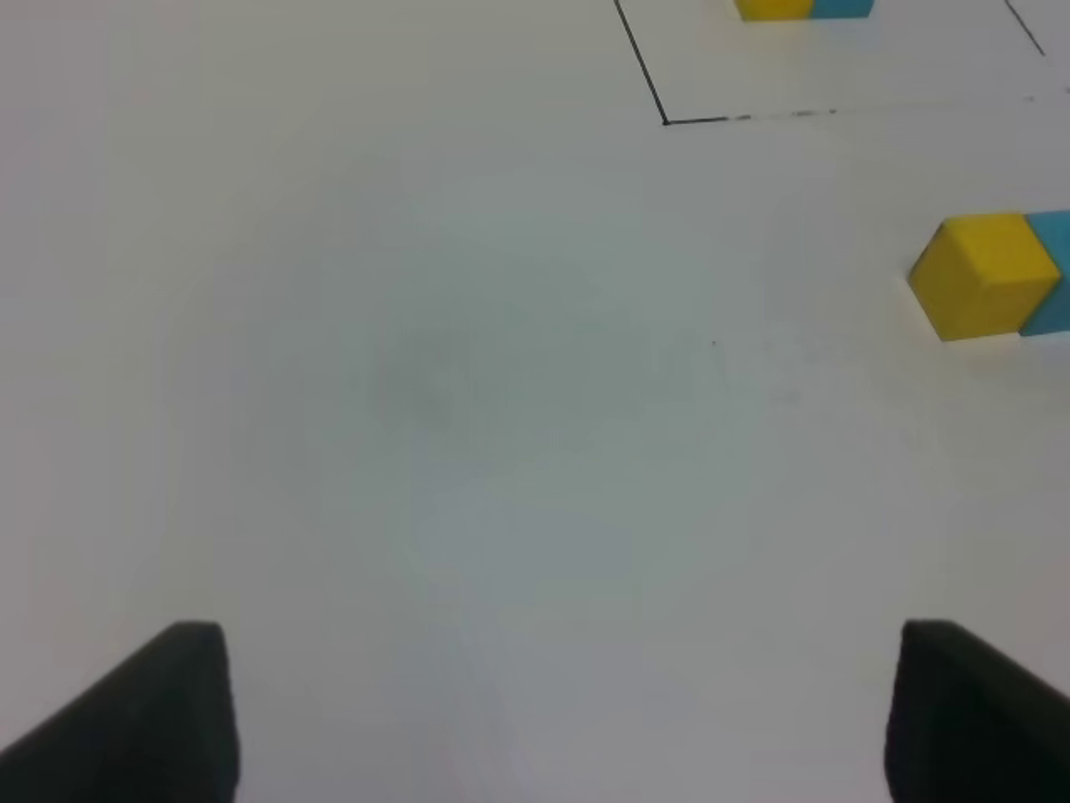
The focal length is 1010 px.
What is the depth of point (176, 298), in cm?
43.5
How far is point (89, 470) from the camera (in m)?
0.385
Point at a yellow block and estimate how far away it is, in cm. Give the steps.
Pixel: (987, 271)
Edge pixels: (946, 220), (1016, 330)
Size in pixels = √((1016 − 946)² + (330 − 220)²) = 130 px
True size ≈ 6.1 cm
Distance = focal length × true size ÷ size in pixels = 1010 × 6.1 ÷ 130 = 47.4 cm
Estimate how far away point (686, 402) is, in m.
0.429
